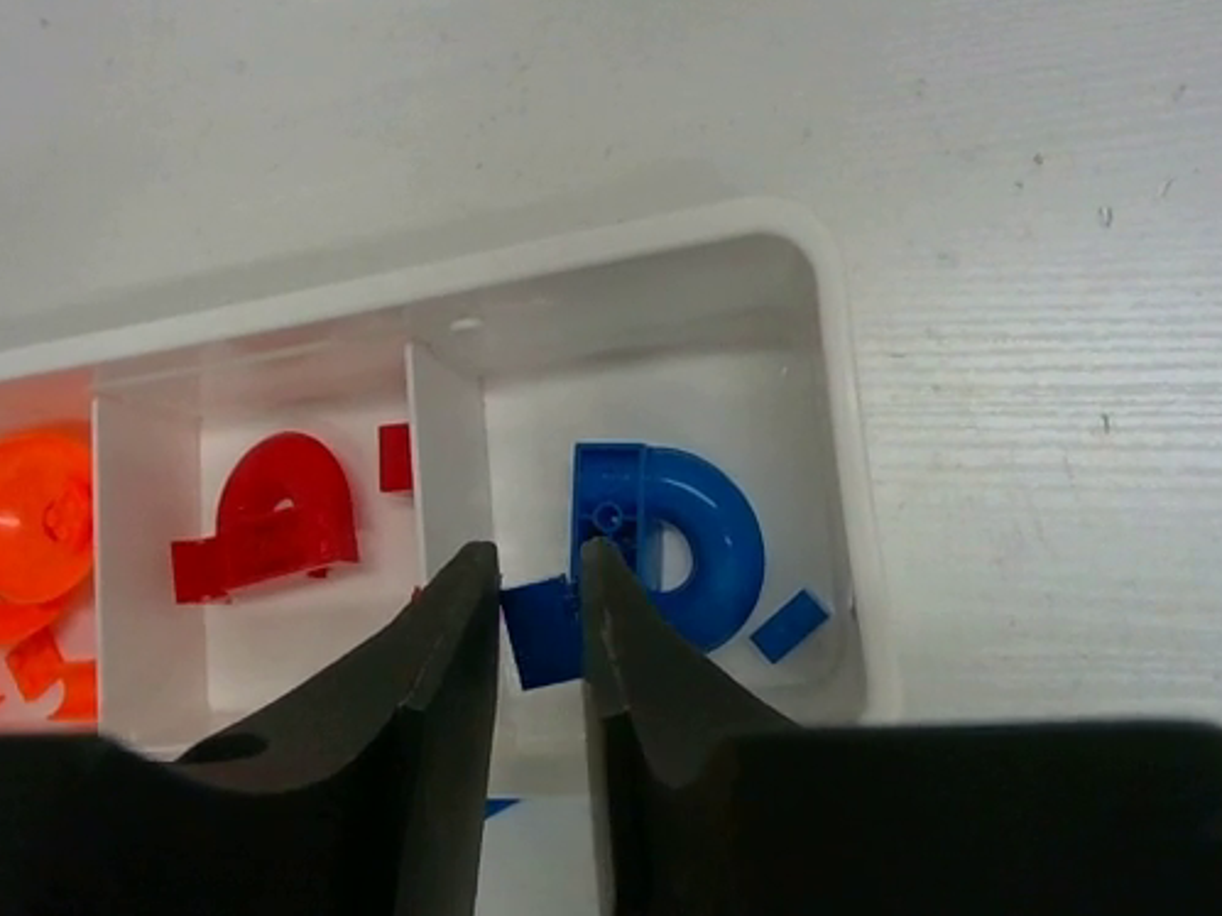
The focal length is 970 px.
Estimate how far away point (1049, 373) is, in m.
0.205
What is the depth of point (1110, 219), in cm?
20.5
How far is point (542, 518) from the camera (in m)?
0.235
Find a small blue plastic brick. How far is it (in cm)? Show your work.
Pixel: (794, 623)
Edge pixels: (760, 652), (819, 600)
Apparent span = √((819 - 760)² + (652 - 600)²) = 79 px
Actual span ≈ 1.6 cm
Depth = focal length × actual span / apparent span = 970 × 1.6 / 79 = 19.6 cm
